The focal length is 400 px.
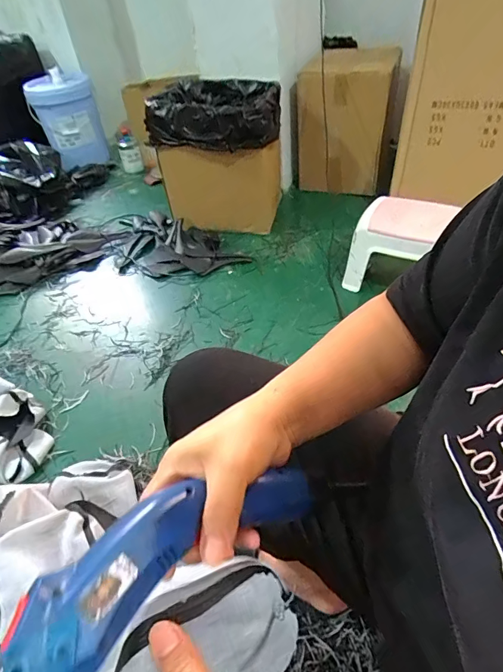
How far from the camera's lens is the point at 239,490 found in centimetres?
25.4

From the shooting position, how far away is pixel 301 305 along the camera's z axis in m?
1.17

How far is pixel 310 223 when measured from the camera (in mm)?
1466

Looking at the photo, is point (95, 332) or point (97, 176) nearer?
point (95, 332)

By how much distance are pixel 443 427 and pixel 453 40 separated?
1.37 m

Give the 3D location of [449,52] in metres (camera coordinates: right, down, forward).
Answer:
(0.577, -0.824, 1.171)

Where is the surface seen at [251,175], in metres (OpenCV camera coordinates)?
(-0.001, -0.540, 1.350)

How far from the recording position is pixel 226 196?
1355 mm

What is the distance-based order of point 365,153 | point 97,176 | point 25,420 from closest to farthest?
point 25,420 → point 365,153 → point 97,176

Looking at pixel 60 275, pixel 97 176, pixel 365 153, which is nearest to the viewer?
pixel 60 275

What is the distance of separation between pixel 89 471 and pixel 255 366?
0.52 meters

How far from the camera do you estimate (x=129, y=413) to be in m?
0.95

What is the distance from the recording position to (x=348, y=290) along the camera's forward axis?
1199 mm

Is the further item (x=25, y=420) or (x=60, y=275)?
(x=60, y=275)

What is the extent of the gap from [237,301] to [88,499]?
2.147 feet

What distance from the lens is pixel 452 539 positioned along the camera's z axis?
0.23 meters

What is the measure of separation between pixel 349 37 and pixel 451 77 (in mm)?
695

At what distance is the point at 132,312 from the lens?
3.913 feet

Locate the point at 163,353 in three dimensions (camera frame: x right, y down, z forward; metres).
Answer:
(-0.233, 0.047, 1.064)

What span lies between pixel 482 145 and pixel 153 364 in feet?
3.80

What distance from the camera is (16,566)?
1.941 ft

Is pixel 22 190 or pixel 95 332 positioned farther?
pixel 22 190

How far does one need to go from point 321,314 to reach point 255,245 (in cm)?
41.1
